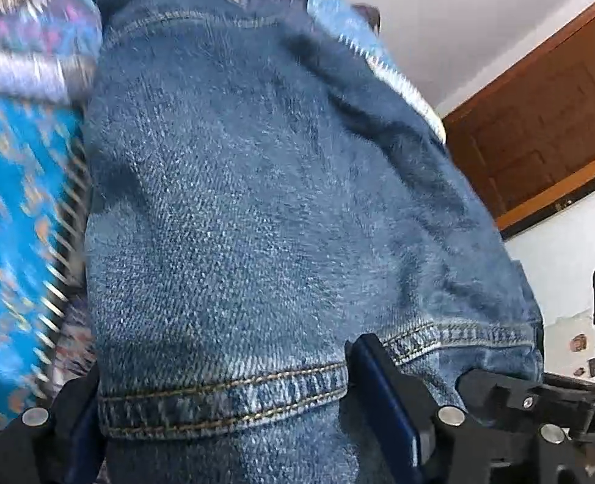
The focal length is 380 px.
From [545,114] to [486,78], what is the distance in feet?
1.575

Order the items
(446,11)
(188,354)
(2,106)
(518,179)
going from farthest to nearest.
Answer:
(518,179) → (446,11) → (2,106) → (188,354)

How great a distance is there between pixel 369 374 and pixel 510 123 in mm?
2224

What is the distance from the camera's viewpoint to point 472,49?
1769mm

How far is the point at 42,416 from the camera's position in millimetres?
61

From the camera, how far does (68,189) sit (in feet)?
0.588

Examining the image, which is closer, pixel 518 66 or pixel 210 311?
pixel 210 311

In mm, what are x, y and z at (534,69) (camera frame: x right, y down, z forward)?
(1417, -977, 1698)

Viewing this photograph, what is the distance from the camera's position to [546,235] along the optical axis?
1167 millimetres

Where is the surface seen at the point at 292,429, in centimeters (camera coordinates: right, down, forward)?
(0.0, 4.5, 8.3)

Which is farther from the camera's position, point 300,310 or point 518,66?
point 518,66

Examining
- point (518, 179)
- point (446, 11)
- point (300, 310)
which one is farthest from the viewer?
point (518, 179)

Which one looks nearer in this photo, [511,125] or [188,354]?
[188,354]

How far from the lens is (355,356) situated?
0.340 feet

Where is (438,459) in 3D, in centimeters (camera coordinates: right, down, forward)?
(3.3, 4.8, 6.9)

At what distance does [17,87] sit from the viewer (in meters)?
0.178

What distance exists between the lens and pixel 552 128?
5.252 ft

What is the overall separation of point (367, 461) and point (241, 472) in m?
0.044

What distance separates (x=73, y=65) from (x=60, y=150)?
0.235ft

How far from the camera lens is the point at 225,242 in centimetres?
9.4

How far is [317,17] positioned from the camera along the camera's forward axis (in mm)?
490

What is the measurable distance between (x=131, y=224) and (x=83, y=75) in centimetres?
18.1

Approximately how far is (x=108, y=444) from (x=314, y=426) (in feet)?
0.171
